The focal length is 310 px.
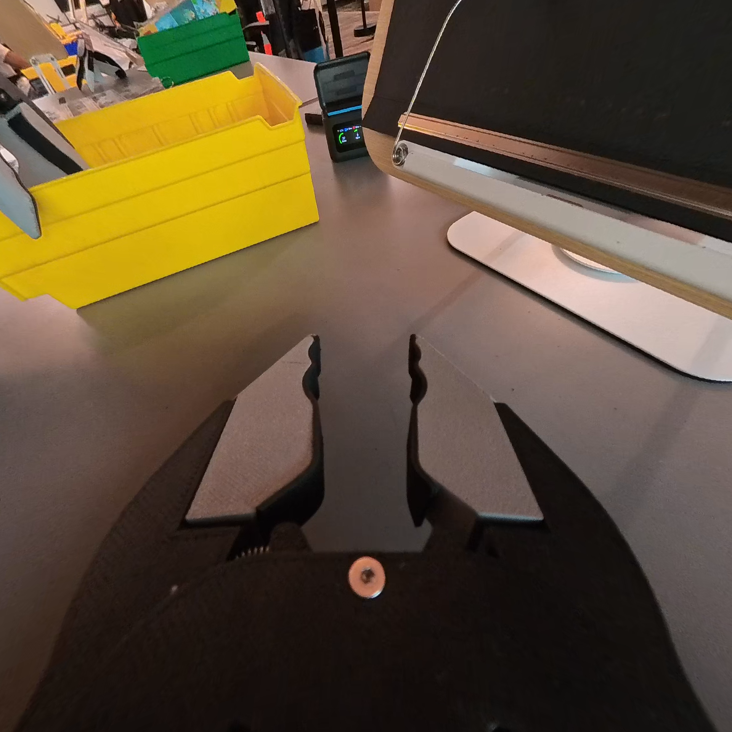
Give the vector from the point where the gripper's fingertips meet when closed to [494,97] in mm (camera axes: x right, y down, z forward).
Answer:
(66, -123, 4)

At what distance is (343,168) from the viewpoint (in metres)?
0.41

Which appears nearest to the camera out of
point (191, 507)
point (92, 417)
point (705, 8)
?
point (191, 507)

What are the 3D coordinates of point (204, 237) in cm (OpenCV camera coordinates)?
(-15.7, -12.5, 30.0)

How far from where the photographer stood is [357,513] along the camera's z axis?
0.16 meters

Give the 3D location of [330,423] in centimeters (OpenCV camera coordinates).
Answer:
(-2.2, 3.6, 19.3)

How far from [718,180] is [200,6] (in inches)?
49.60

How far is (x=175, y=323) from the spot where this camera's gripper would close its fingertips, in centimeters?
21.0

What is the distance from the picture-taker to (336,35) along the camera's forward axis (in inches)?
127.38

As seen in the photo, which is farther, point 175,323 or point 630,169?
point 175,323

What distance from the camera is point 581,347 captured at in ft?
0.65

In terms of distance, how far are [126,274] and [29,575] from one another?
0.25 m

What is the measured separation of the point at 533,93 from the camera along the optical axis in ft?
0.47

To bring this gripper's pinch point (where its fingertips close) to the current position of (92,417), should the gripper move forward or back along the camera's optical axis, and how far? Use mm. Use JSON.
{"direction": "forward", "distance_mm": 72}

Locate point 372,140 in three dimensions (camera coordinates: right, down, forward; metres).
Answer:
(0.005, -0.164, 0.224)

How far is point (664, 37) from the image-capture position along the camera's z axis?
0.11m

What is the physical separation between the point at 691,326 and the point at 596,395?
0.264ft

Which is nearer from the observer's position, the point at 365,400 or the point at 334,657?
the point at 334,657

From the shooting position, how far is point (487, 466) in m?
0.07

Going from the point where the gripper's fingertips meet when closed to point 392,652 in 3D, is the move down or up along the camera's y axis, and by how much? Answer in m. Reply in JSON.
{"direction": "down", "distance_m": 0.053}

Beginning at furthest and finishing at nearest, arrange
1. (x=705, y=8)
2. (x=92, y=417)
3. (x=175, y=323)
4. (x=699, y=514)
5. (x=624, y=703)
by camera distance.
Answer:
(x=175, y=323), (x=92, y=417), (x=699, y=514), (x=705, y=8), (x=624, y=703)

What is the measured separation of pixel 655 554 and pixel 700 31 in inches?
7.83

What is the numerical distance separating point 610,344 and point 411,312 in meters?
0.13

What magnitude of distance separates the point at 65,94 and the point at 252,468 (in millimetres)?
1746

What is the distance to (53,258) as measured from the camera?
263mm

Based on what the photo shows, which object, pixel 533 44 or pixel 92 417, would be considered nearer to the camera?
pixel 533 44

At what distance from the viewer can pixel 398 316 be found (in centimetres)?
23.8
